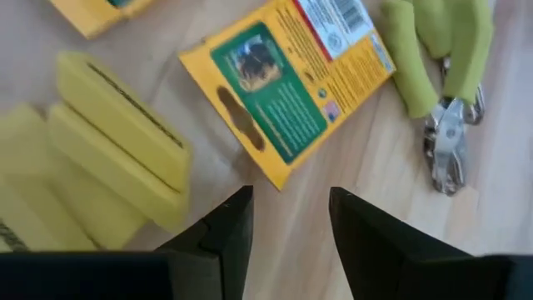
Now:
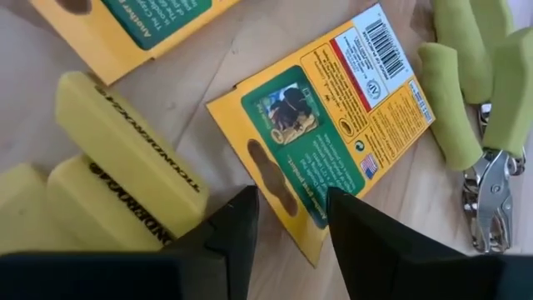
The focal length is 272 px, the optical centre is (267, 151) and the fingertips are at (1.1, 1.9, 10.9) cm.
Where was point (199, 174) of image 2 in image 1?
[177, 117]
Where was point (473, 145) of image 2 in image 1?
[430, 94]
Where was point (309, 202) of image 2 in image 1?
[276, 141]
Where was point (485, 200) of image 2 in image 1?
[442, 144]
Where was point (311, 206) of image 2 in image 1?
[278, 144]
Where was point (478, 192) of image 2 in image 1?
[436, 138]
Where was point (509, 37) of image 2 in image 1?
out of view
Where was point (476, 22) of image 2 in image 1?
out of view
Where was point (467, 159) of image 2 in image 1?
[426, 107]
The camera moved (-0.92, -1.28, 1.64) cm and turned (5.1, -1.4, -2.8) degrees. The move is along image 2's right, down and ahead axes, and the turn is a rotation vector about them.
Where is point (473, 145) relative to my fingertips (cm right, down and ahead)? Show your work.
In image 1: (430, 94)
Lens distortion: small
With the camera's turn undone = (430, 94) rotated by (-5.1, 1.4, 2.8) degrees = (439, 126)
Parallax in x = 439 − 473 = -34 px
Pixels from centre = 439 − 267 = 172 px
Depth = (focal length × move right − pixels from centre × move ahead) / parallax = (272 × (-0.92) − 172 × 1.64) / (-34) = (-250.24 − 282.08) / (-34) = -532.32 / (-34) = 15.7 cm
Right of the camera ≈ 12.1 cm
Down from the camera ≈ -0.3 cm
From the fingertips = (right, down, depth) − fingertips = (12.1, -0.3, 15.7) − (1.1, 1.9, 10.9) = (11.0, -2.2, 4.8) cm
Between the fingers? no
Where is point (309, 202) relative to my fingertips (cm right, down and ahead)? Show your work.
In image 1: (276, 141)
Lens distortion: small
With the camera's turn undone = (276, 141) rotated by (-5.1, 1.4, 2.8) degrees = (283, 166)
Parallax in y = 166 − 202 = -36 px
Pixels from centre = 166 − 151 = 15 px
Depth = (focal length × move down − pixels from centre × move ahead) / parallax = (272 × (-1.28) − 15 × 1.64) / (-36) = (-348.16 − 24.6) / (-36) = -372.76 / (-36) = 10.4 cm
Right of the camera = (x − centre x) × depth / focal length = (309 − 267) × 10.4 / 272 = 1.6 cm
Down from the camera = (y − centre y) × depth / focal length = (202 − 151) × 10.4 / 272 = 1.9 cm
From the fingertips = (right, down, depth) − fingertips = (1.6, 1.9, 10.4) − (1.1, 1.9, 10.9) = (0.5, 0.0, -0.5) cm
Between the fingers? yes
